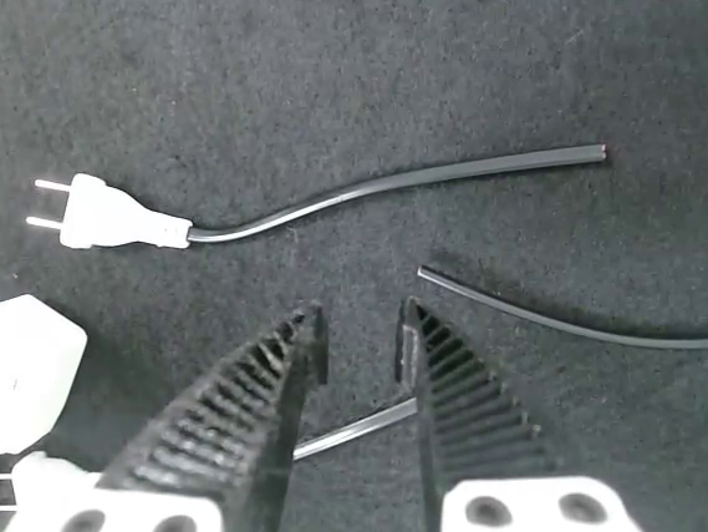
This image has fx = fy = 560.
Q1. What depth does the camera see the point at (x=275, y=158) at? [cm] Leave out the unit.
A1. 17.2

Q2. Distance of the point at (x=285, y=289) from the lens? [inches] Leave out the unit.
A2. 7.0

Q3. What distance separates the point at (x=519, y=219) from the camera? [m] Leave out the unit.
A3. 0.158

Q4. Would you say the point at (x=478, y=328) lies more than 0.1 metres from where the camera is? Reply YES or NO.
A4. YES

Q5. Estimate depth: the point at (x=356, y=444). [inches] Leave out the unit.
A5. 7.2

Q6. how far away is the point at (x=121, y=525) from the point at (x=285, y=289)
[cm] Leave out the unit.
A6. 10.7

